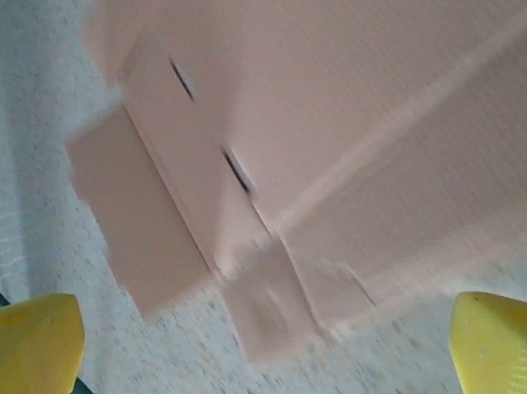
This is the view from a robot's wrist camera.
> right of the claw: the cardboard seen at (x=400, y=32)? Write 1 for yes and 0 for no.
1
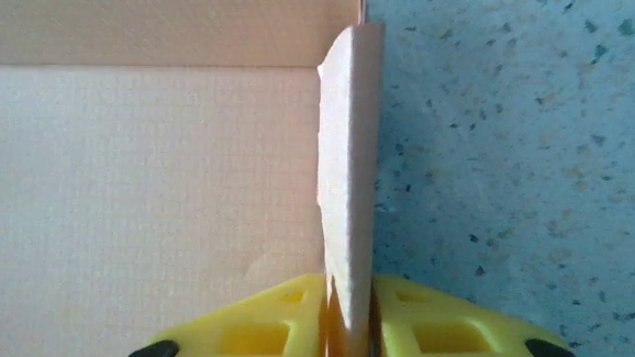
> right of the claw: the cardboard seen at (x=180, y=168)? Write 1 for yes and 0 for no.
0
